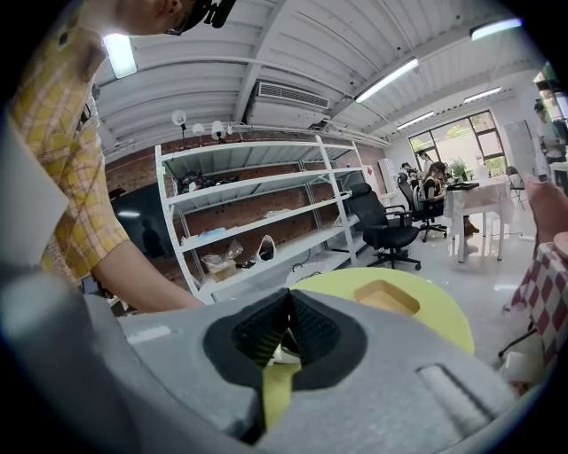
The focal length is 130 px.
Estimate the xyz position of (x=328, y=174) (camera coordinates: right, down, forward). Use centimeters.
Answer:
(60.6, -71.9, 183.8)

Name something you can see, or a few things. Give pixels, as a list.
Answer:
- bench [444, 324]

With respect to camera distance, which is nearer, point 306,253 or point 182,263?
point 182,263

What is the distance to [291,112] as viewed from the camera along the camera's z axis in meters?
1.823

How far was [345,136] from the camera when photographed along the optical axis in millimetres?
2974

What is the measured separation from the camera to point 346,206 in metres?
2.723

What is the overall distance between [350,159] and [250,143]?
269.9cm

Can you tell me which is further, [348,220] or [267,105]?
[348,220]

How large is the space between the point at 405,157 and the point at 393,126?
150.0 cm

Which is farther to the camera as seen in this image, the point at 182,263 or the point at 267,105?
the point at 267,105

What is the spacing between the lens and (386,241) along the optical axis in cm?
126.8

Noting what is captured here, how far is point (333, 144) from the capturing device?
9.893 ft

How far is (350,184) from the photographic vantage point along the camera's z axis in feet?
8.872

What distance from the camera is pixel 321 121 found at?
2.370 m

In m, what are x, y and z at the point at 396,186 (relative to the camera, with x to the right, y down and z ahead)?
(4.119, -1.402, 4.161)

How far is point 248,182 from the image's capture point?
1.268 metres

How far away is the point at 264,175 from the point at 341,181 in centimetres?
174.1

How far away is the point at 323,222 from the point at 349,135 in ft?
8.311
